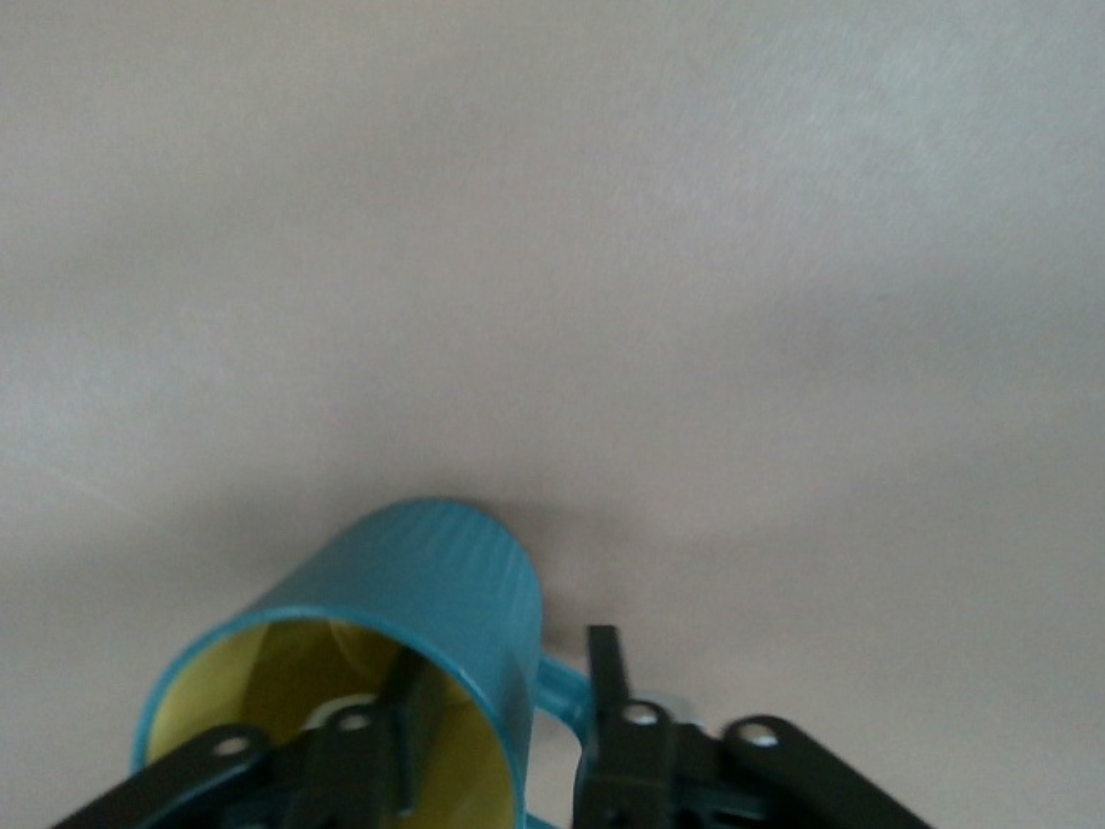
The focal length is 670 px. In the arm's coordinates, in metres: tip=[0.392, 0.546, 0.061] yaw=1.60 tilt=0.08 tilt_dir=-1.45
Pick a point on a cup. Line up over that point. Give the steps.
Cup: at (441, 579)
Going straight down, the gripper lands at: (512, 660)
Gap right in the image ≈ -0.016 m
Gap up in the image ≈ 0.023 m
Image right, in the arm's axes = (cos(yaw), sin(yaw)) = (cos(1.60), sin(1.60)) = (-0.029, 1.000)
Image up, in the arm's axes = (-sin(yaw), cos(yaw)) = (-1.000, -0.029)
Move = gap right × image right + gap up × image up = -0.016 × (-0.029, 1.000) + 0.023 × (-1.000, -0.029) = (-0.023, -0.017) m
Goal = tip + move = (0.392, 0.546) + (-0.023, -0.017) = (0.369, 0.529) m
Distance to move = √((-0.023)² + (-0.017)²) = 0.029 m
Lined up already (within 0.02 m)? 0.029 ≥ 0.02, so no
